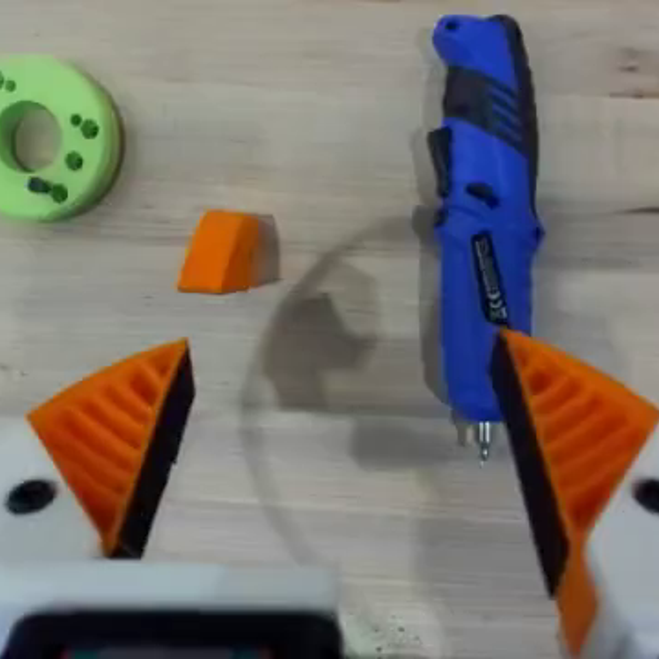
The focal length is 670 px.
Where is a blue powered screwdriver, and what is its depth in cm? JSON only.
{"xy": [489, 231], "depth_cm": 32.5}
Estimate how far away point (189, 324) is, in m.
0.38
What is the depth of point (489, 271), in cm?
32.5
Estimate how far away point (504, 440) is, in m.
0.38
